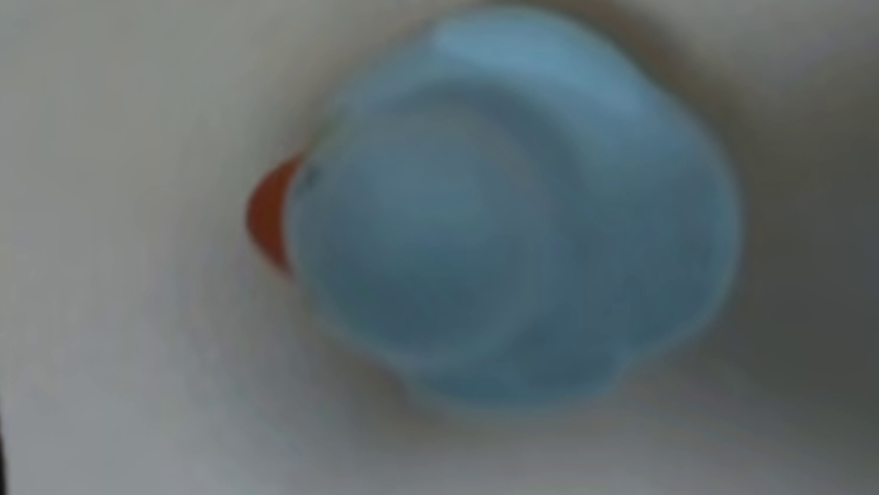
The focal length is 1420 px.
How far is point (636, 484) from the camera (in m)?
0.20
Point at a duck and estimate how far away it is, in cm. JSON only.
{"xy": [512, 207], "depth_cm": 17.5}
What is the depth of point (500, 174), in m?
0.17
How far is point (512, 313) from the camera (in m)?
0.17
